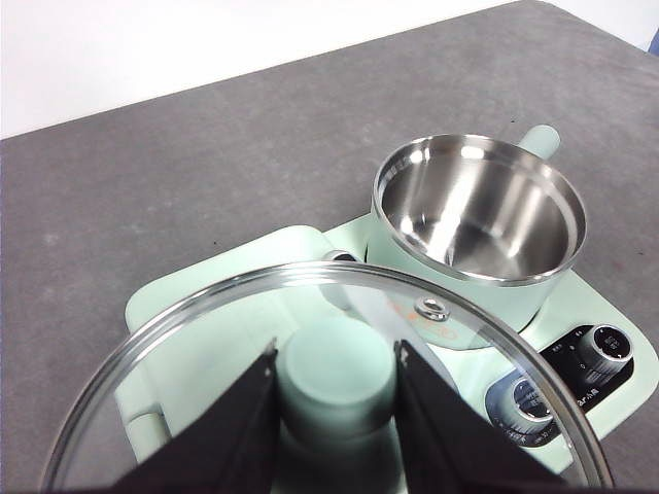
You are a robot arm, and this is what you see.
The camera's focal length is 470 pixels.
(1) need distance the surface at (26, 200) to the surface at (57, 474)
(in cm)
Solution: The actual distance between the surface at (26, 200) and the surface at (57, 474) is close to 48.5 centimeters.
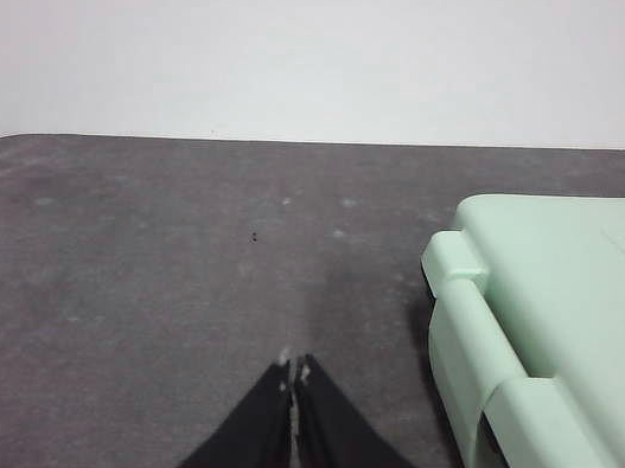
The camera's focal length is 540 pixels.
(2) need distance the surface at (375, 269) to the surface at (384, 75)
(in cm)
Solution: The actual distance between the surface at (375, 269) and the surface at (384, 75) is close to 34.4 centimeters.
